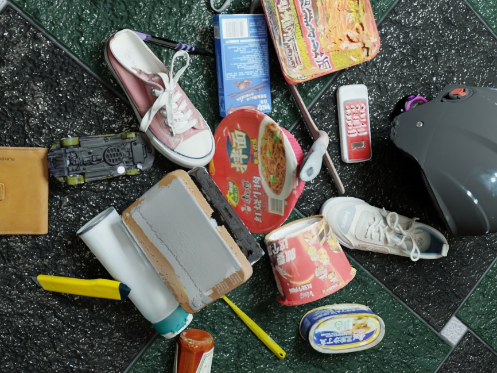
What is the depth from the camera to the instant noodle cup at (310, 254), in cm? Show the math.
Edges: (277, 300), (356, 270)
True span across the view ≈ 13.9 cm
Apparent span = √((356 − 277)² + (300 − 270)²) = 85 px
Focal length ≈ 530 px
Distance from the camera = focal length × true span ÷ apparent span = 530 × 13.9 ÷ 85 = 86.7 cm
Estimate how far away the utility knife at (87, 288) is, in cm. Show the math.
Edges: (34, 281), (130, 291)
True span across the view ≈ 14.7 cm
Apparent span = √((130 − 34)² + (291 − 281)²) = 97 px
Distance from the camera = focal length × true span ÷ apparent span = 530 × 14.7 ÷ 97 = 80.3 cm
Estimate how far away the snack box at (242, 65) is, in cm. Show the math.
Edges: (239, 14), (244, 108)
True span across the view ≈ 15.1 cm
Apparent span = √((244 − 239)² + (108 − 14)²) = 94 px
Distance from the camera = focal length × true span ÷ apparent span = 530 × 15.1 ÷ 94 = 85.1 cm
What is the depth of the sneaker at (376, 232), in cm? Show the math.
Edges: (320, 212), (447, 255)
True span across the view ≈ 23.4 cm
Apparent span = √((447 − 320)² + (255 − 212)²) = 134 px
Distance from the camera = focal length × true span ÷ apparent span = 530 × 23.4 ÷ 134 = 92.6 cm
